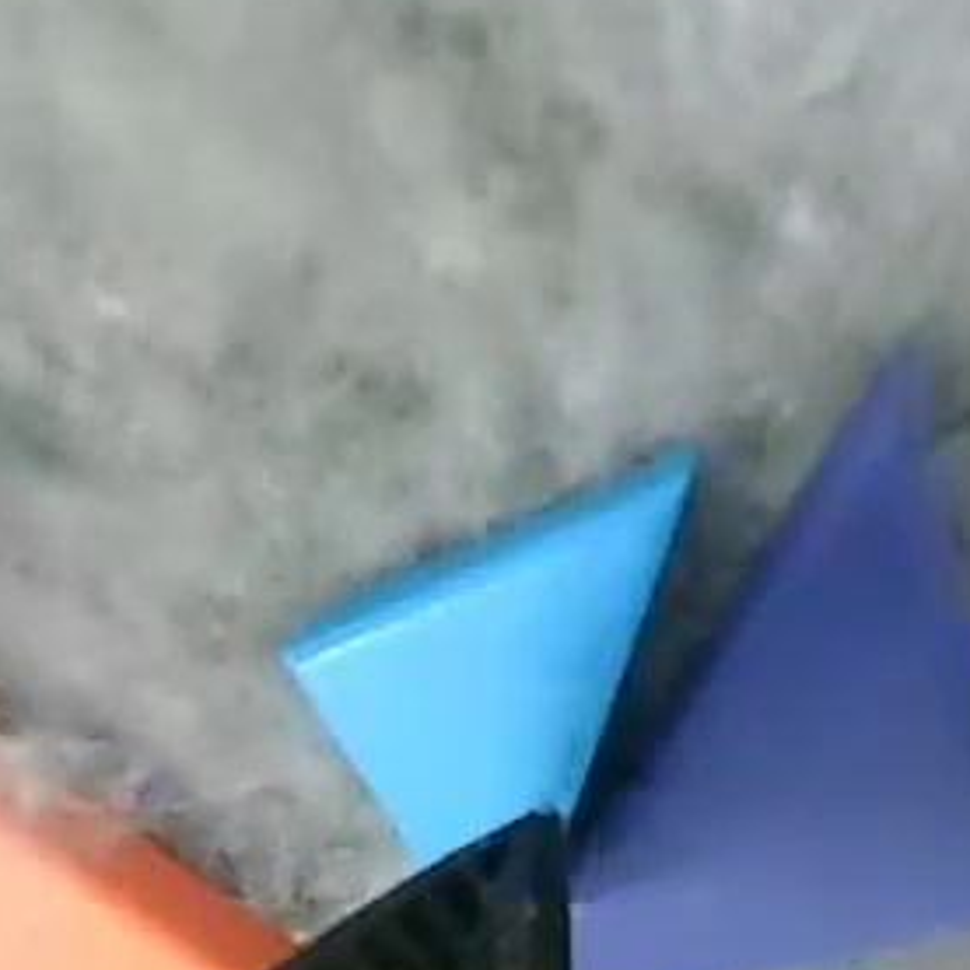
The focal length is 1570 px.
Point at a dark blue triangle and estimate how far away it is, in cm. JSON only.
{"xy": [821, 814], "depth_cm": 12.6}
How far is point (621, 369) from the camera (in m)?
0.114
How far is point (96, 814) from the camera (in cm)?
13.2
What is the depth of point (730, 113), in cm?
10.5
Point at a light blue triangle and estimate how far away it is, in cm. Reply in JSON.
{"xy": [463, 677], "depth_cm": 11.9}
